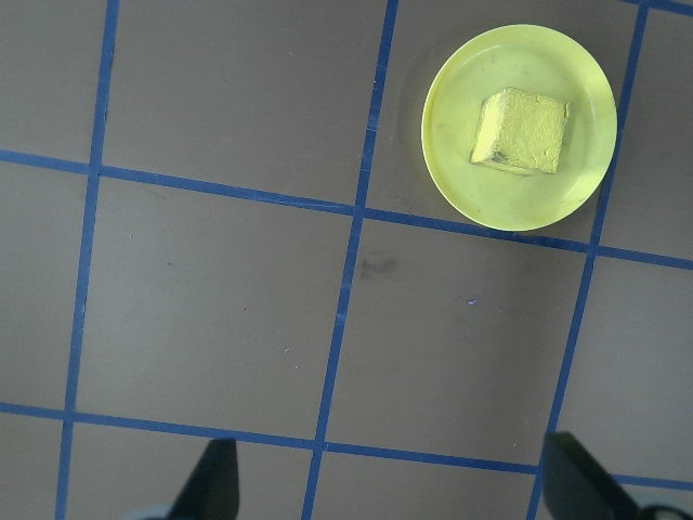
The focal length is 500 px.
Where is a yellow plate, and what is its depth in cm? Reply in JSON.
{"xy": [535, 59], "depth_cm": 46.9}
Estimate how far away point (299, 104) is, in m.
0.462
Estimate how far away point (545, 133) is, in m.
0.419
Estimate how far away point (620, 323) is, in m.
0.517
